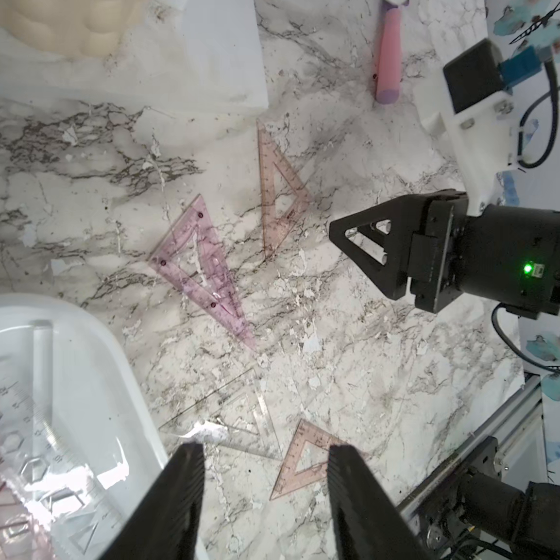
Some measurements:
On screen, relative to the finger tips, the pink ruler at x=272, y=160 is higher.
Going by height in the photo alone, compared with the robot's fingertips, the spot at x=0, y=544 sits lower.
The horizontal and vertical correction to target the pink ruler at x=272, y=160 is 0.7 centimetres right and 4.0 centimetres up.
